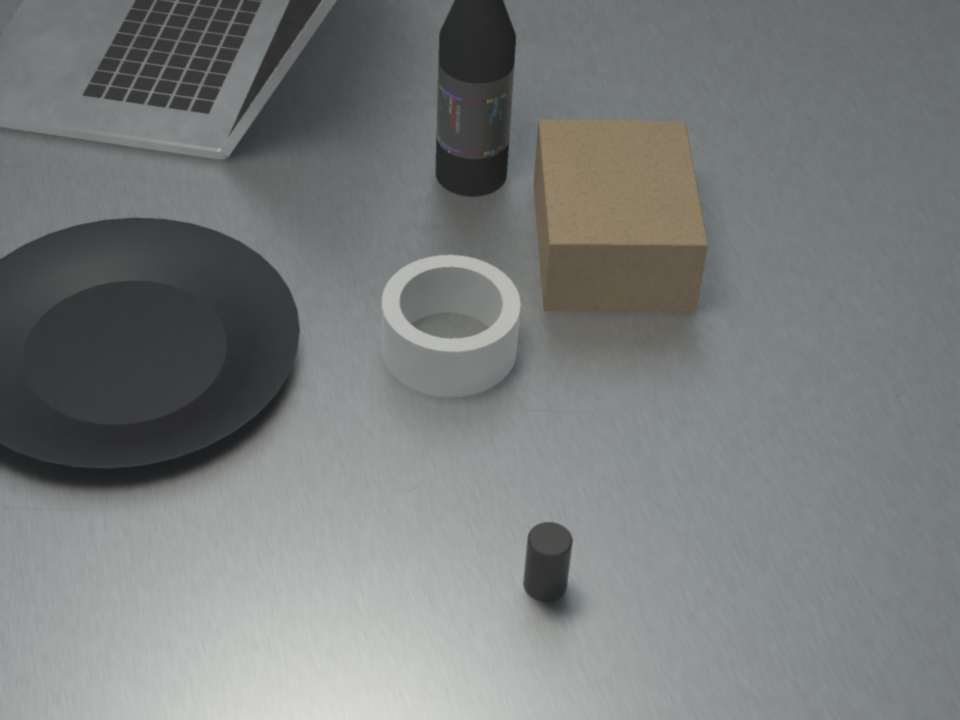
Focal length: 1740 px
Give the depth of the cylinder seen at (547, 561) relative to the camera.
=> Roughly 1.12 metres from the viewpoint.
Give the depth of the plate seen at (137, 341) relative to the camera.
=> Roughly 1.29 metres from the viewpoint.
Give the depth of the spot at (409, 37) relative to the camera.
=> Roughly 1.58 metres from the viewpoint.
